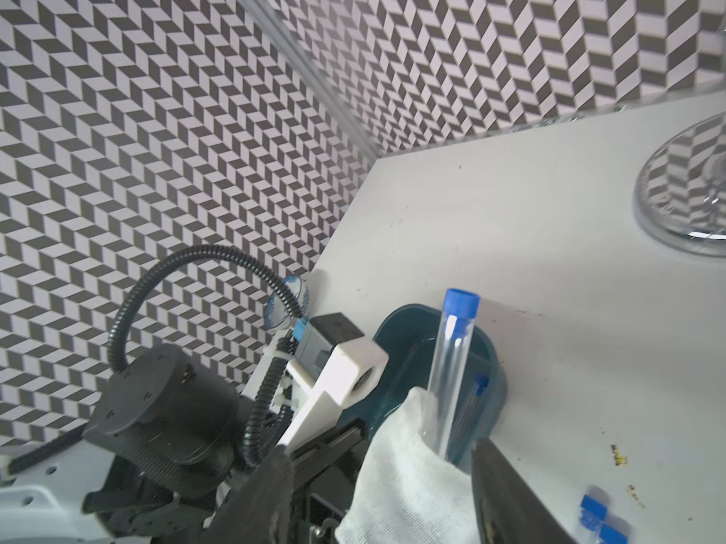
Range to pixel <580, 388>?
A: 53.8 cm
B: 27.7 cm
Answer:
B
closer to camera: pixel <269, 502> or pixel <131, 455>?
A: pixel <269, 502>
B: pixel <131, 455>
Answer:
A
Could you check if the tissue at <408, 470> is closer to the camera than 7 cm?
A: No
B: Yes
Answer:
A
please estimate depth for pixel <384, 272>
A: 54.0 cm
B: 86.2 cm
Answer:
A
How much distance lies between the tissue at <408, 470> and pixel <41, 200>, point to point?
A: 131.6 cm
B: 31.2 cm
C: 270.2 cm
D: 64.1 cm
Answer:
D
Find the depth of pixel <111, 290>.
A: 25.3 cm
B: 53.4 cm
C: 12.0 cm
D: 113.0 cm
Answer:
B
In this picture, how far from the camera is pixel <0, 235>?
A: 44.6 cm
B: 12.5 cm
C: 23.6 cm
Answer:
A
